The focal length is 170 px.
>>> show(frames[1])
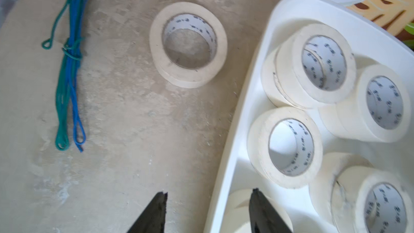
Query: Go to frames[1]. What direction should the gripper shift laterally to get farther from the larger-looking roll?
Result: Left.
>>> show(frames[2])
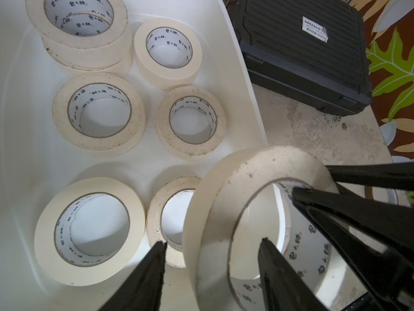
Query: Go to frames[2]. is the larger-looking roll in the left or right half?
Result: Left.
